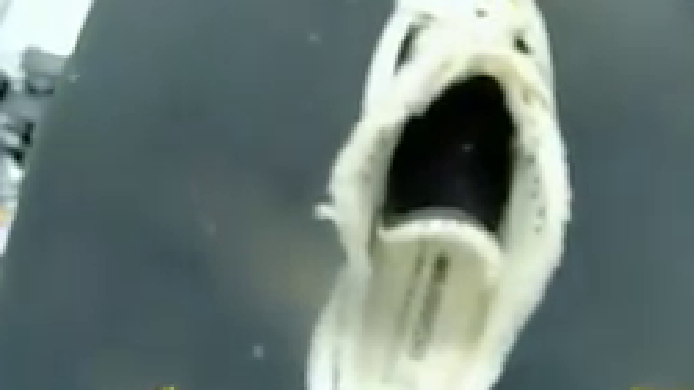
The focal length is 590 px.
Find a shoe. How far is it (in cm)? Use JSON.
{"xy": [446, 208], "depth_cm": 23.5}
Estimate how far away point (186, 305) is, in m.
0.273
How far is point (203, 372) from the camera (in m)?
0.267
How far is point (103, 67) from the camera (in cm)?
28.8
